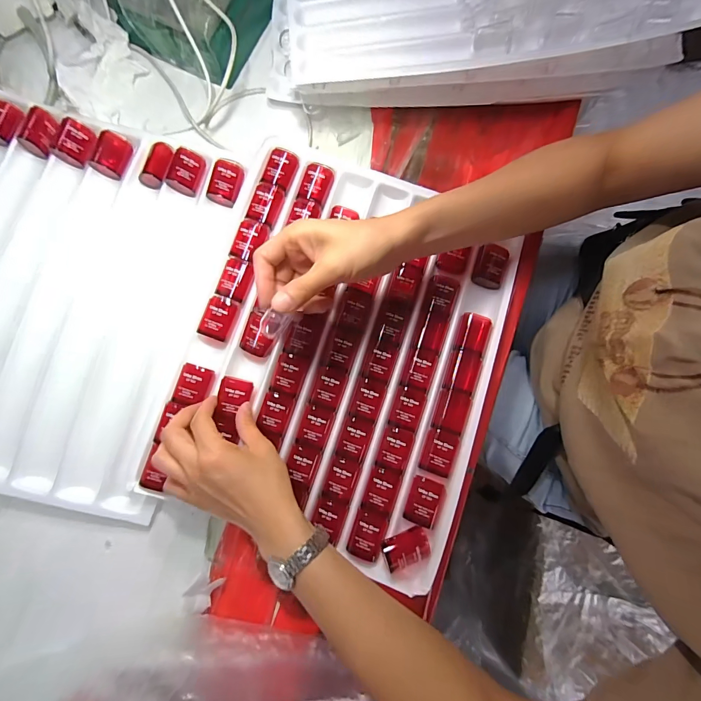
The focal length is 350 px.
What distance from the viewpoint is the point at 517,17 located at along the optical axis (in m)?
0.33

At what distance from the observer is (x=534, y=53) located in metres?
0.33

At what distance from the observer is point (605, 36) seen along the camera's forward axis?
12.75 inches

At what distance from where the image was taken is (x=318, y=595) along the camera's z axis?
0.829 feet

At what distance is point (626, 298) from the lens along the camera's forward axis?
0.871 ft

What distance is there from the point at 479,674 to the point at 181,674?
0.23 metres

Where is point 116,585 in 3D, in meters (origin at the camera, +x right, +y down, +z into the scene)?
(-0.219, 0.220, 0.329)

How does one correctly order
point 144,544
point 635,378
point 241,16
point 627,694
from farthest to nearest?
point 241,16
point 144,544
point 635,378
point 627,694

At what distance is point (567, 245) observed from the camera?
0.45 m

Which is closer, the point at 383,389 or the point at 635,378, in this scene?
the point at 635,378

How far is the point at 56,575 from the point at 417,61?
0.60 meters

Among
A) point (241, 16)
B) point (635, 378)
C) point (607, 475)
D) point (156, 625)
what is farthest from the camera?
point (241, 16)

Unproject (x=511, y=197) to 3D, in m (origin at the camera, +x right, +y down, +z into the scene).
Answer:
(0.135, -0.128, 0.294)

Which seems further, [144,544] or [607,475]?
[144,544]

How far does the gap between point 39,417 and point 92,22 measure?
43.2 cm

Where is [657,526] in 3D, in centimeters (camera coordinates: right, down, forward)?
(18.5, 10.6, 21.3)

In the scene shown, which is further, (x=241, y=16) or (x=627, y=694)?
(x=241, y=16)

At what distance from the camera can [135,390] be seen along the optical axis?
0.41 meters

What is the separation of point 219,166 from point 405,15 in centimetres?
23.5

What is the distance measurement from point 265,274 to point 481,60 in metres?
0.29

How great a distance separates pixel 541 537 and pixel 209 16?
0.90m

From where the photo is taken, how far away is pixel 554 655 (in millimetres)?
595

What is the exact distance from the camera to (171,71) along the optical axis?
0.41 meters
